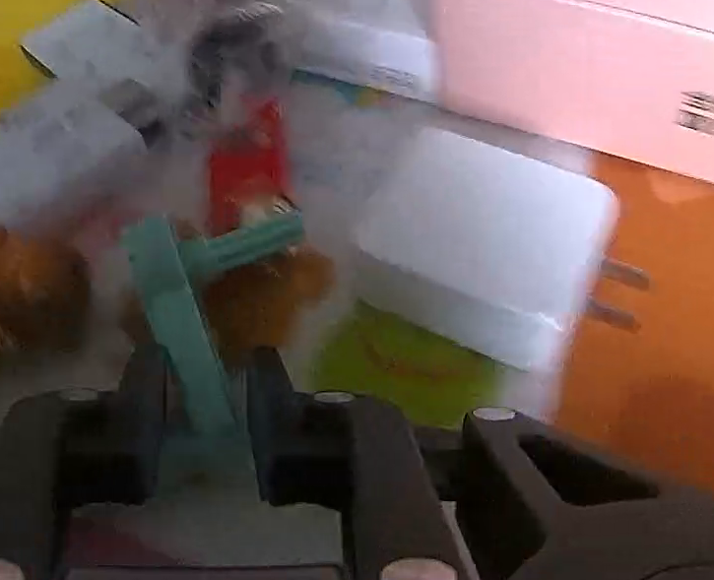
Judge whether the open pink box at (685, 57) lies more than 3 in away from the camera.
yes
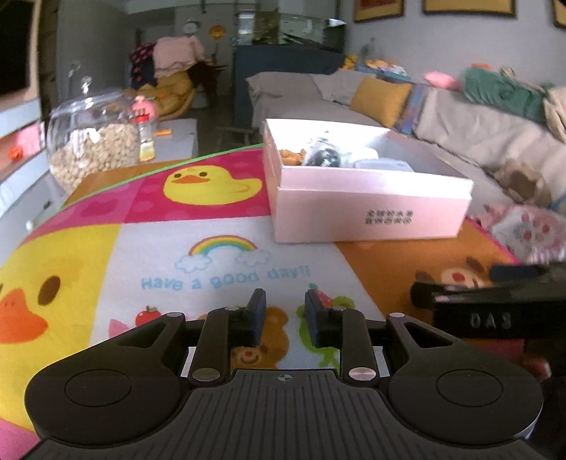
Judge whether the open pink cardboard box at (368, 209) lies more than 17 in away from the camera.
no
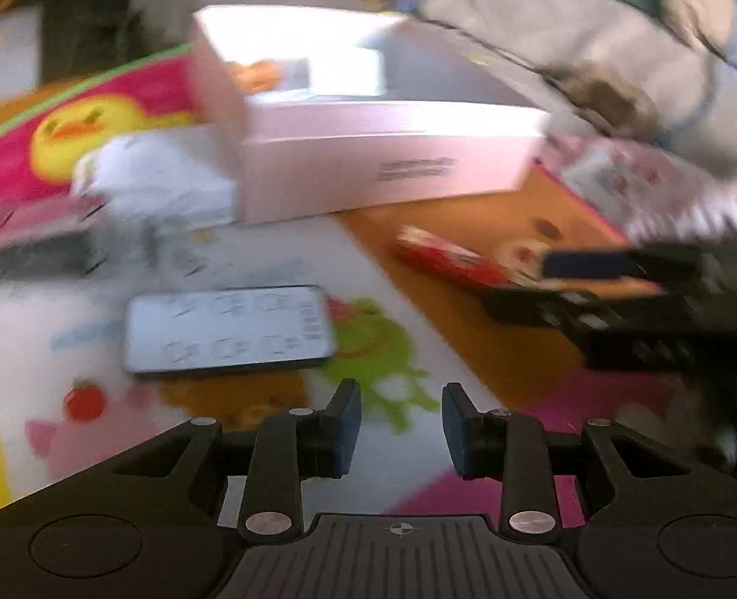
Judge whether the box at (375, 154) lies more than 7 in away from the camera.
yes
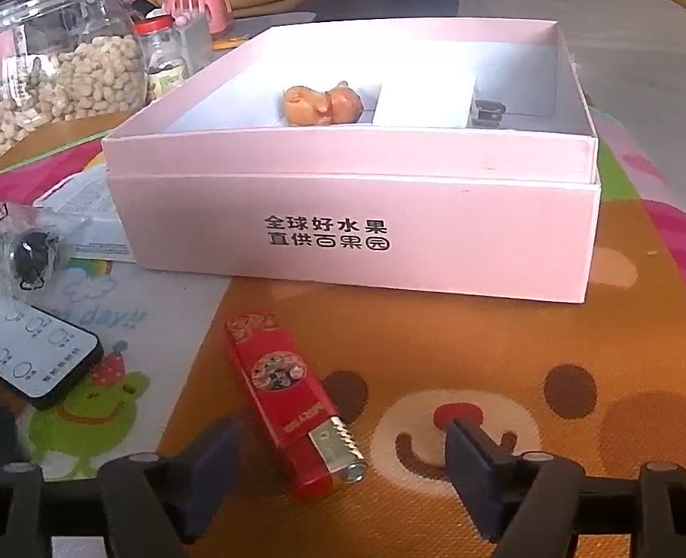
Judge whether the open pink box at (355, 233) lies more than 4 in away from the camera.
yes
